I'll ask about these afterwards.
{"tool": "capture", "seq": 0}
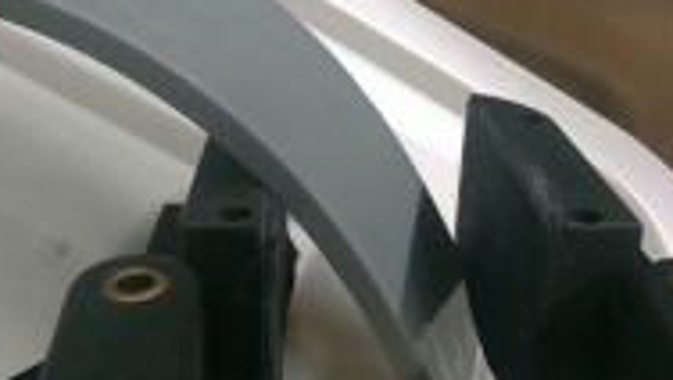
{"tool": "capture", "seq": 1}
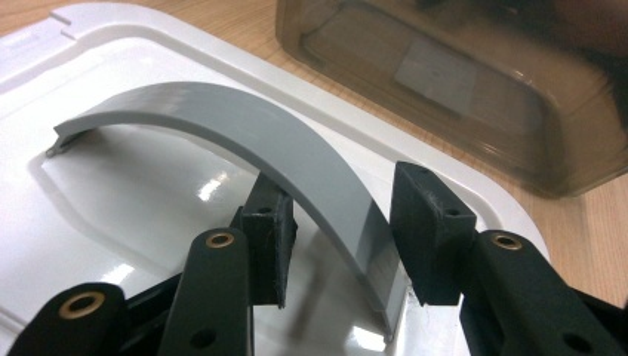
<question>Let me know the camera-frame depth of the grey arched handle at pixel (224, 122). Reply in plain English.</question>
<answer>Measured from the camera, the grey arched handle at pixel (224, 122) is 72 millimetres away.</answer>
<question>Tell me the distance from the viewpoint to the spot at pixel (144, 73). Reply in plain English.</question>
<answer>Measured from the camera, the spot at pixel (144, 73) is 151 millimetres away.</answer>
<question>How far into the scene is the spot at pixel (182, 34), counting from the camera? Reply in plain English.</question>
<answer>From where the picture was taken, the spot at pixel (182, 34) is about 167 millimetres away.</answer>
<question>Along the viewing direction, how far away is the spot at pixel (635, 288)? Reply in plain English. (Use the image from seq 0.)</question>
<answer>The z-distance from the camera to the spot at pixel (635, 288) is 76 millimetres.</answer>
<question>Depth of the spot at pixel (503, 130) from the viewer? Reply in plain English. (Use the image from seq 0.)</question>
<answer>The camera's distance to the spot at pixel (503, 130) comes out to 95 millimetres.</answer>
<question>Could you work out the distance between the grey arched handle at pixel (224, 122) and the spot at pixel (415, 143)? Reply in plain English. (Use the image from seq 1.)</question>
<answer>The distance separating the grey arched handle at pixel (224, 122) and the spot at pixel (415, 143) is roughly 119 millimetres.</answer>
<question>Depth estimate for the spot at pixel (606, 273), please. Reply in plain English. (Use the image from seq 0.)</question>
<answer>The range from the camera to the spot at pixel (606, 273) is 78 millimetres.</answer>
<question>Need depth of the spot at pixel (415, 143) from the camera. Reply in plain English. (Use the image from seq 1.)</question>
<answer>Measured from the camera, the spot at pixel (415, 143) is 166 millimetres away.</answer>
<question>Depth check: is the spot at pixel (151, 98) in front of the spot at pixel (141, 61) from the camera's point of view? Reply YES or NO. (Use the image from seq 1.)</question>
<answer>YES.</answer>
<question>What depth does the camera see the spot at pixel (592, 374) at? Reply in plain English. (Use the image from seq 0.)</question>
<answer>The image puts the spot at pixel (592, 374) at a depth of 83 millimetres.</answer>
